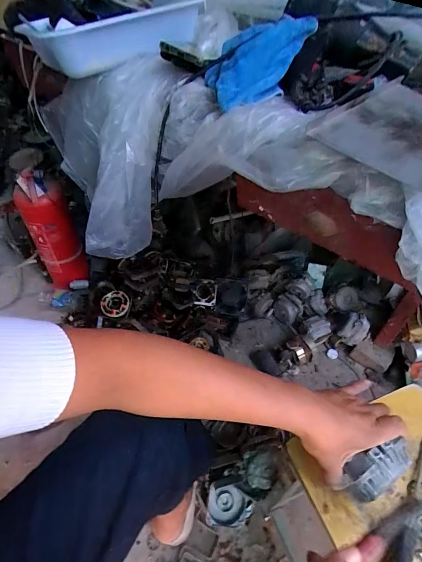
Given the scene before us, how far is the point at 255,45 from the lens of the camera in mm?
501

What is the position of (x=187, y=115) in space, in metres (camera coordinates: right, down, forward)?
(-0.038, -0.263, 0.540)

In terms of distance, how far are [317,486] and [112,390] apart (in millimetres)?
304

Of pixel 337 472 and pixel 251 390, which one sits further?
pixel 337 472

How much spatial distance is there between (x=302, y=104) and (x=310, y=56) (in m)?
0.11

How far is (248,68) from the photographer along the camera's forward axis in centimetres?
49.7

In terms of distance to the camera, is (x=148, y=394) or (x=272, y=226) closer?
(x=148, y=394)

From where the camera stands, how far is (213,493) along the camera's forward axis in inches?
28.43

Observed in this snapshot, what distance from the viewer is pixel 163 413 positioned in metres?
0.33

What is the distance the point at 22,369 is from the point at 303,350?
0.83m

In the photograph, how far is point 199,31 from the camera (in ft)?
2.12

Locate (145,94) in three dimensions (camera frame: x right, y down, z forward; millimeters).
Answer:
(-109, -310, 562)

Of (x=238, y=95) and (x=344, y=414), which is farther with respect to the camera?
(x=238, y=95)

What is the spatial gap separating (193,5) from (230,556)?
3.519 feet

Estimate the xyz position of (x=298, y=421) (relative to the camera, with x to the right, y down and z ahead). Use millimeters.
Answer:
(89, 144, 346)

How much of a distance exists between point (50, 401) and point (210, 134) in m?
0.42

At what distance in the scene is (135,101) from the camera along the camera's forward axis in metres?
0.56

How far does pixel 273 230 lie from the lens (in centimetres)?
120.3

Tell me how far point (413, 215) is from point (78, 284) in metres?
0.99

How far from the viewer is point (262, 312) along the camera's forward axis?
106.2 cm

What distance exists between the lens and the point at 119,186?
0.62 meters

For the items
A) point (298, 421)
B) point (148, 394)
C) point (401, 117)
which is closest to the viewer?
point (148, 394)

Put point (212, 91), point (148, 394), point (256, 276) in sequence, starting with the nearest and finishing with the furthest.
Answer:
point (148, 394)
point (212, 91)
point (256, 276)
